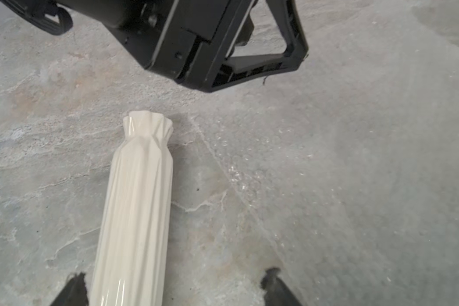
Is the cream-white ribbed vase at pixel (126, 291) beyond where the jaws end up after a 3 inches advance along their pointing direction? Yes.
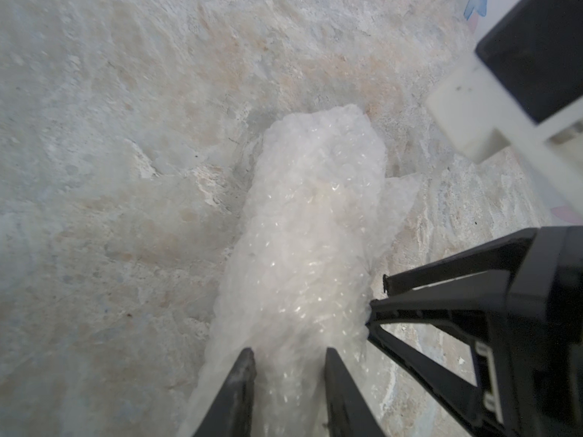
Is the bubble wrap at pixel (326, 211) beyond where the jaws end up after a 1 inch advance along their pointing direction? Yes.
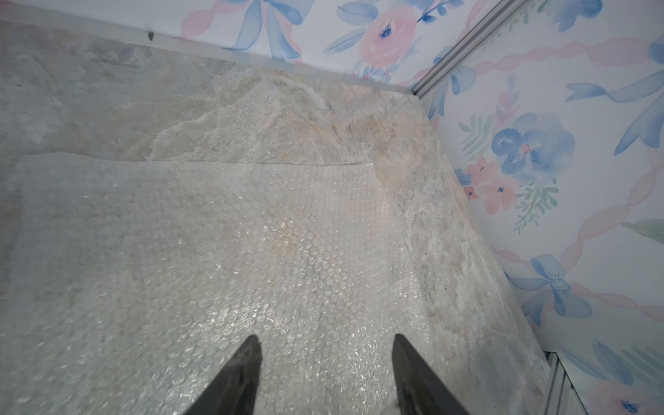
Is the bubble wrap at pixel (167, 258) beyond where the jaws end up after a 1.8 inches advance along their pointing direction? Yes.
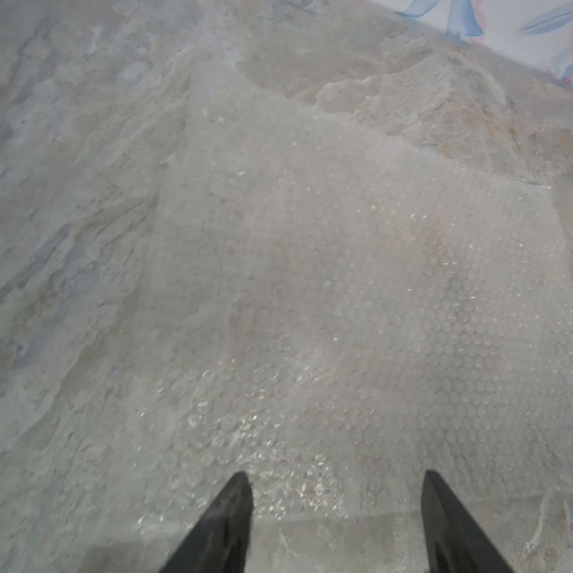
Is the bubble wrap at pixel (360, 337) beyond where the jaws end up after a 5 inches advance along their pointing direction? Yes.
